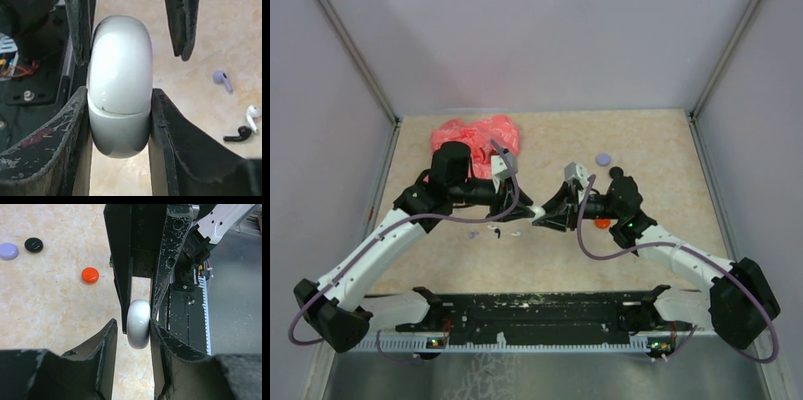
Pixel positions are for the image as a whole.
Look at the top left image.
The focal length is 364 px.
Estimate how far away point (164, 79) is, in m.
0.479
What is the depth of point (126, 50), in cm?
11.7
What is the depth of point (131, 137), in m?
0.113
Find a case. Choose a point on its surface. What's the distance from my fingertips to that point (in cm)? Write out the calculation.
Where the fingertips would meet: pixel (125, 95), depth ~ 14.9 cm
Case: pixel (120, 85), depth ~ 11.1 cm
Forward = object depth - fingertip depth = 11.1 - 14.9 = -3.8 cm
Right of the fingertips ~ -0.1 cm
Down from the fingertips ~ -0.8 cm
Total distance = sqrt(forward**2 + right**2 + down**2) = sqrt((-3.8)**2 + (-0.1)**2 + (-0.8)**2) = 3.9 cm
